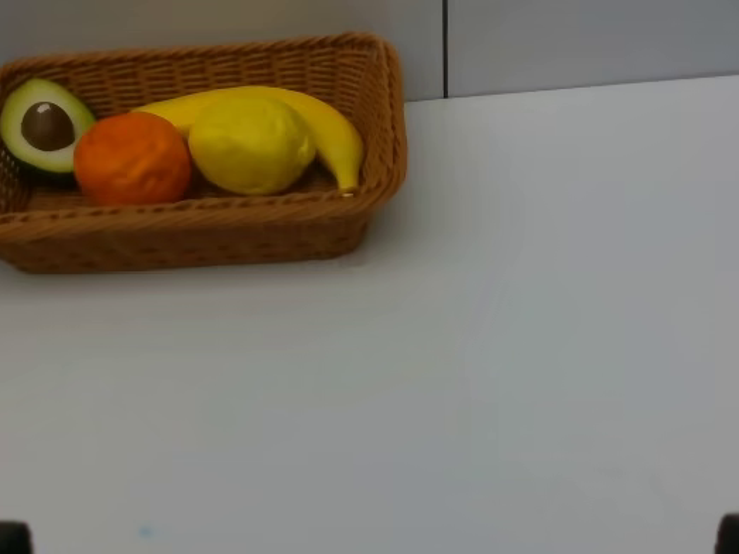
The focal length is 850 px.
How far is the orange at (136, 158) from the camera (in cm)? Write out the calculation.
True size ≈ 7.3 cm
Endpoints: (74, 158), (190, 158)
Apparent size = 190 − 74 = 116 px
Depth = focal length × true size / apparent size = 850 × 7.3 / 116 = 53.5 cm
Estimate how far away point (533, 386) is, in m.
0.47
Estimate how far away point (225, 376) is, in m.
0.50
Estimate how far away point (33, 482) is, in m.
0.46
